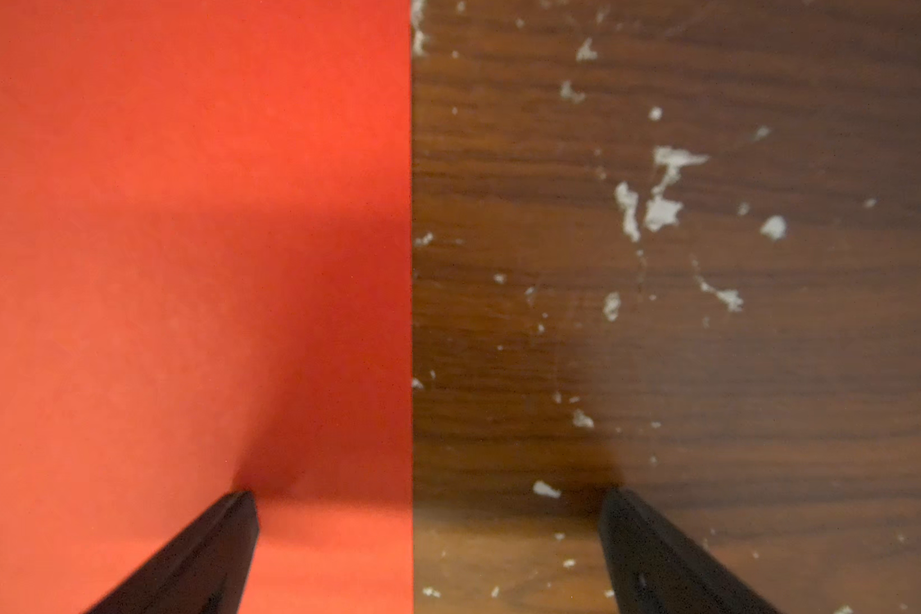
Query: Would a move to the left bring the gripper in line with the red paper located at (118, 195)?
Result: Yes
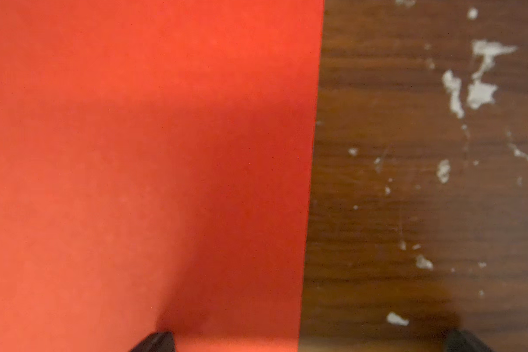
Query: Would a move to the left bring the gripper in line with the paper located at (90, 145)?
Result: Yes
